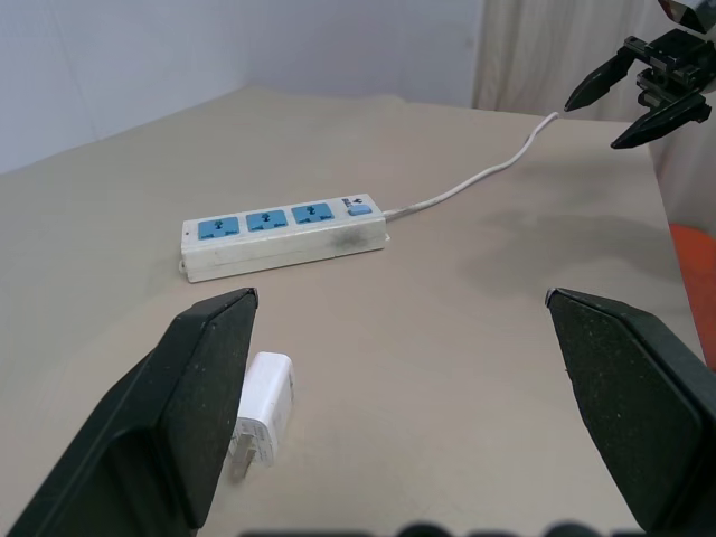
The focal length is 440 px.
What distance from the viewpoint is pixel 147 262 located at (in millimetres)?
404

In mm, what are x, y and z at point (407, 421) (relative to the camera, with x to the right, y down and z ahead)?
(30, 89, 257)

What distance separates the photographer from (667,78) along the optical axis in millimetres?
371

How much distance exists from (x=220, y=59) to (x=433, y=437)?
0.856 metres

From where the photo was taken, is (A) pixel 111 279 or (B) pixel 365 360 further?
(A) pixel 111 279

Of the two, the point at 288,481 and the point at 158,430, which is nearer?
the point at 158,430

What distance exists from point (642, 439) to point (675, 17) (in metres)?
0.459

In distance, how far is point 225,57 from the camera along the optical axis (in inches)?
34.05

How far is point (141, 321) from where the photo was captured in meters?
0.338

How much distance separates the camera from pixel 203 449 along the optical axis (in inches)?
2.77

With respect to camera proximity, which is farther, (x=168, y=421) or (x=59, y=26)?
(x=59, y=26)

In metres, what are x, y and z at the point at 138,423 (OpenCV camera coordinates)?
(-0.029, 0.021, 0.058)

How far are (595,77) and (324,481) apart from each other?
16.59 inches

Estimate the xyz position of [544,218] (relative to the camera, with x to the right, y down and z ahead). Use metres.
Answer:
(0.194, -0.053, 0.451)

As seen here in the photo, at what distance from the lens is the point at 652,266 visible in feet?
1.234

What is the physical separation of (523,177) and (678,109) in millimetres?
194

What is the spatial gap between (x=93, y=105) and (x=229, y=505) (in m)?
0.653

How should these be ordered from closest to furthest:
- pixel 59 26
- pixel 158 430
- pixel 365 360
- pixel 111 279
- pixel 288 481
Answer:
pixel 158 430 < pixel 288 481 < pixel 365 360 < pixel 111 279 < pixel 59 26

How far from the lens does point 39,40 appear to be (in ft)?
1.868

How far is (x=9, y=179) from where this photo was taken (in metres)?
0.580

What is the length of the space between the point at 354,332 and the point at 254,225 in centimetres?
13.7

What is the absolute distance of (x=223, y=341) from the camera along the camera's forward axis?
0.081 meters

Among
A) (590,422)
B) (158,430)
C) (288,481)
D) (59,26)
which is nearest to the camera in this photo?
(158,430)
